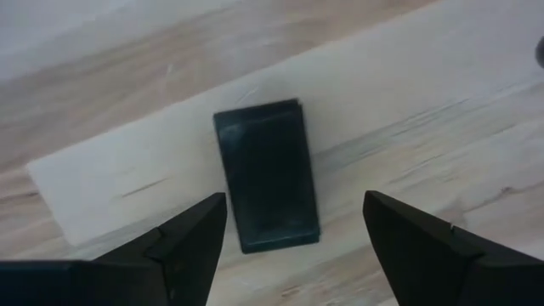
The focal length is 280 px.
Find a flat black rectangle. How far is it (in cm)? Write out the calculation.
Location: (268, 187)
Opposite edges: (256, 106), (282, 247)
Apparent size = √((282 − 256)² + (247 − 106)²) = 143 px
Physical size ≈ 6.1 cm
Distance = focal length × physical size / apparent size = 280 × 6.1 / 143 = 11.9 cm
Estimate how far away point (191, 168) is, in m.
0.129
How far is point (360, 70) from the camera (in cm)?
12.4
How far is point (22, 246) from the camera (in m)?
0.133
